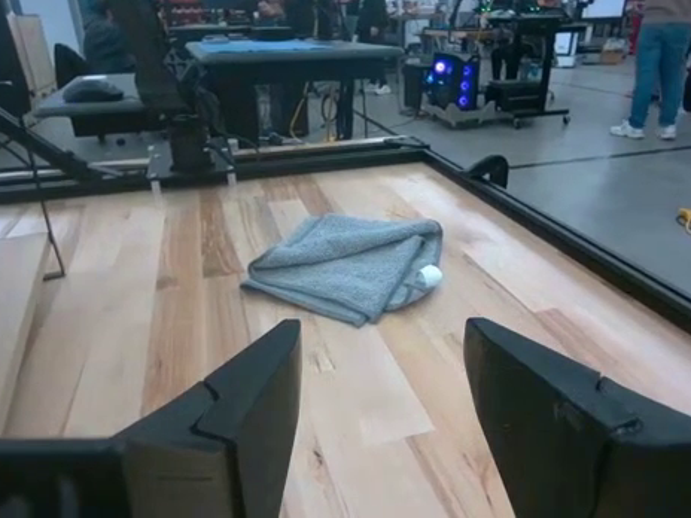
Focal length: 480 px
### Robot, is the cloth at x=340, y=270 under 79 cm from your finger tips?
yes

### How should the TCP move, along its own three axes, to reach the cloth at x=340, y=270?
left by 0.8 cm; down by 11.8 cm; forward by 31.9 cm

